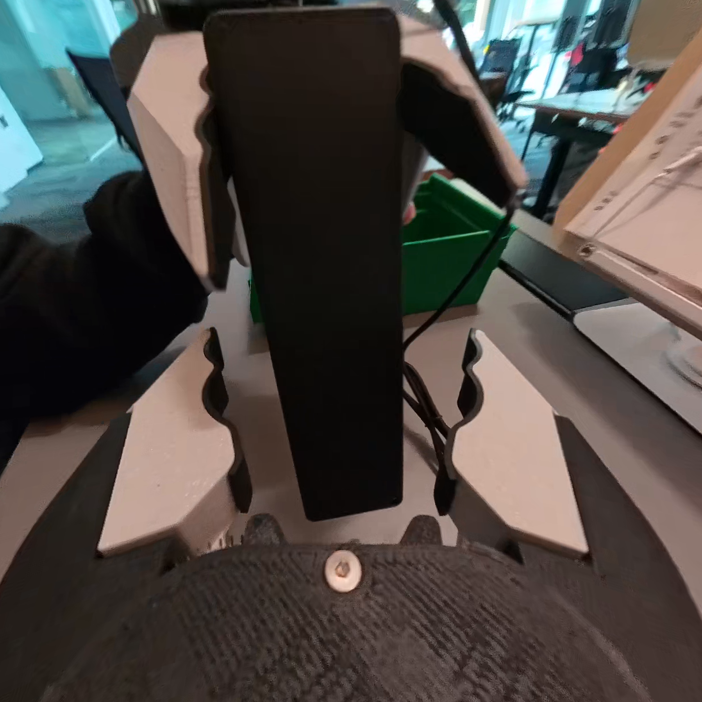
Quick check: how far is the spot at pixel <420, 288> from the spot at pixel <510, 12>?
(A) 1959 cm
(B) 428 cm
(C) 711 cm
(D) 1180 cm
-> (C) 711 cm
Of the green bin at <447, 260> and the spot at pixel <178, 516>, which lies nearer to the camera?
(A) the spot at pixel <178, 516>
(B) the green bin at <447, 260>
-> (A) the spot at pixel <178, 516>
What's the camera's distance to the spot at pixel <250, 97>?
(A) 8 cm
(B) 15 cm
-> (A) 8 cm
